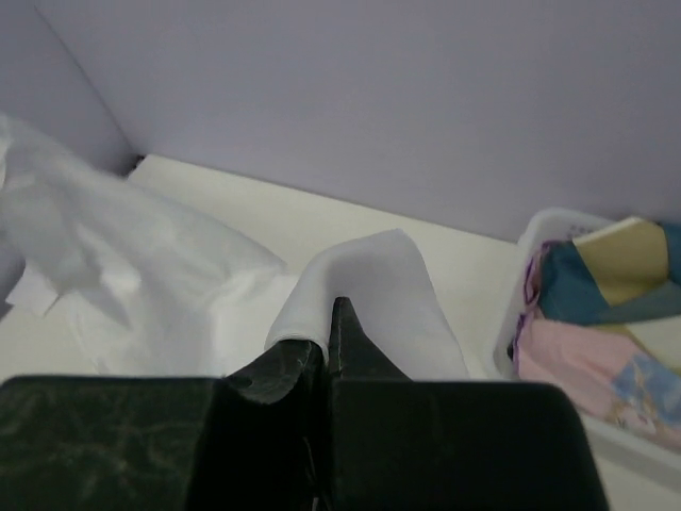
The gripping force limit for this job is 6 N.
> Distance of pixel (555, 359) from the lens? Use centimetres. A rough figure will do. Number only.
50
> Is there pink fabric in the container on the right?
Yes, there is pink fabric in the container.
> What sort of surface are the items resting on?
They are resting on a plain, off-white surface.
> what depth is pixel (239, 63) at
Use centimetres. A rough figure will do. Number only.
59
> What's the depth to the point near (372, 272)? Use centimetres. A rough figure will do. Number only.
17
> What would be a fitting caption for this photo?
Gripper holding white fabric
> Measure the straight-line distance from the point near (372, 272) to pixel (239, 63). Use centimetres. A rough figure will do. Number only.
53
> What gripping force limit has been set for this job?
The gripping force limit is 6 N.
